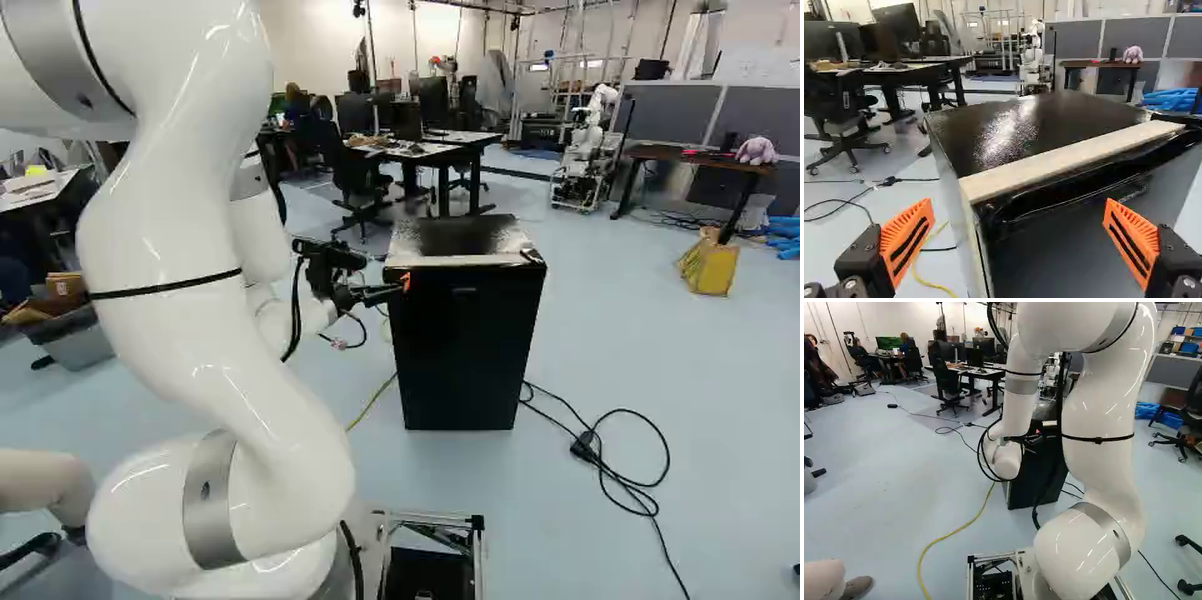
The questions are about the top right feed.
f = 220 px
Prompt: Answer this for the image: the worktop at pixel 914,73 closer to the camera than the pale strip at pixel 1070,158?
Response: No

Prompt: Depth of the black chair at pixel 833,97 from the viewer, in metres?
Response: Roughly 1.555 m

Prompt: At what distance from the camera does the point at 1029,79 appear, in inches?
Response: Roughly 118.5 in

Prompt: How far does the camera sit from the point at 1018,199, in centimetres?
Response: Roughly 24.5 cm

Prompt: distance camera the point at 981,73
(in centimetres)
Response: Roughly 619.3 cm

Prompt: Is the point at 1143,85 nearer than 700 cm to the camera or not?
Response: Yes

